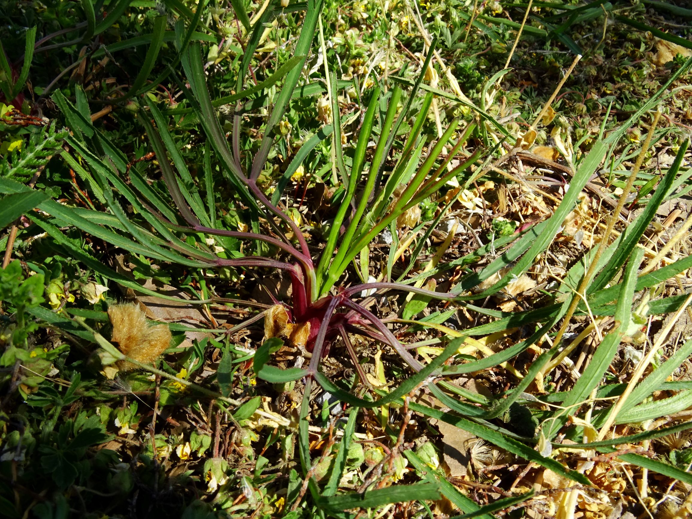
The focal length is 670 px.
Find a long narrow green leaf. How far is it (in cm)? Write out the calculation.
Location: (355, 182)
Endpoints: (330, 272), (375, 86)
Size in the image = sqrt((375 - 330)^2 + (272 - 86)^2) = 191 px
Actual size ≈ 5.3 cm
Depth = focal length * actual size / size in the image = 670 * 5.3 / 191 = 18.6 cm
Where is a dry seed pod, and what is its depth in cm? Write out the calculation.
Location: (137, 335)
Endpoints: (111, 305), (156, 358)
Size in the image = sqrt((156 - 111)^2 + (358 - 305)^2) = 70 px
Actual size ≈ 1.9 cm
Depth = focal length * actual size / size in the image = 670 * 1.9 / 70 = 18.2 cm
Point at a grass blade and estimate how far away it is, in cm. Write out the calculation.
Location: (602, 350)
Endpoints: (551, 437), (642, 250)
Size in the image = sqrt((642 - 551)^2 + (437 - 250)^2) = 208 px
Actual size ≈ 5.7 cm
Depth = focal length * actual size / size in the image = 670 * 5.7 / 208 = 18.4 cm
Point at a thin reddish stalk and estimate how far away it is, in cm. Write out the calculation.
Location: (322, 334)
Endpoints: (310, 373), (337, 295)
Size in the image = sqrt((337 - 310)^2 + (373 - 295)^2) = 83 px
Actual size ≈ 2.3 cm
Depth = focal length * actual size / size in the image = 670 * 2.3 / 83 = 18.6 cm
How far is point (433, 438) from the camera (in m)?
0.20
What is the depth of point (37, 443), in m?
0.17
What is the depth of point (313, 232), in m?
0.23
